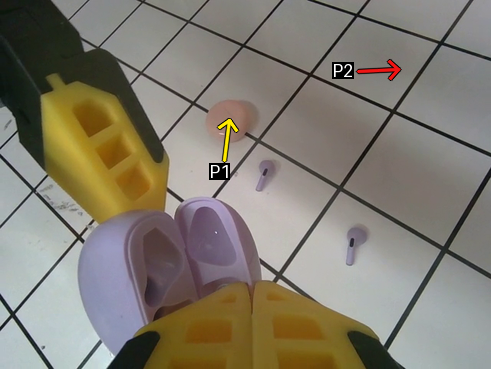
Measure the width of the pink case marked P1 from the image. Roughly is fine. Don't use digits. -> Five centimetres
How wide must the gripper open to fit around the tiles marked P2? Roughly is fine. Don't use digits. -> Nine centimetres
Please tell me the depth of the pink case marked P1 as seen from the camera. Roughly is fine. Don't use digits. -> Thirty-two centimetres
